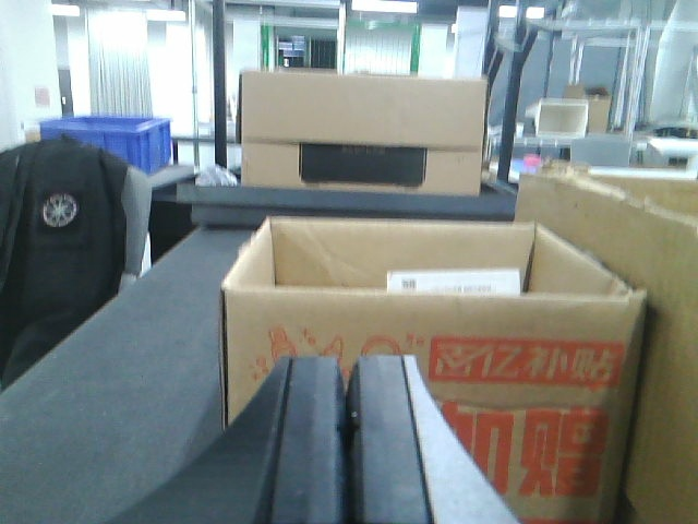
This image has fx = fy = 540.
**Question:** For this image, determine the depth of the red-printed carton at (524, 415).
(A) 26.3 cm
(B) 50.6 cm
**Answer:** A

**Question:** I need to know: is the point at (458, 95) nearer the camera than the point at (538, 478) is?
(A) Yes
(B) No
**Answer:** B

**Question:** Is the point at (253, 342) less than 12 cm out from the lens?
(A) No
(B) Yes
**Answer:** A

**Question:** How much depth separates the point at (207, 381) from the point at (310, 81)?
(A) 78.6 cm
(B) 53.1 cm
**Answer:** B

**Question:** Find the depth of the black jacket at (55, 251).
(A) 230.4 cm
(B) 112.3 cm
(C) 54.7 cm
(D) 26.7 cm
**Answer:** B

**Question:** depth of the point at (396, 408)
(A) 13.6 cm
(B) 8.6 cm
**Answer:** B

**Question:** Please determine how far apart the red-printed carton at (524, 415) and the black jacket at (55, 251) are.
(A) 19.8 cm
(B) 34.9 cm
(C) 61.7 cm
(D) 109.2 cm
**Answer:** D

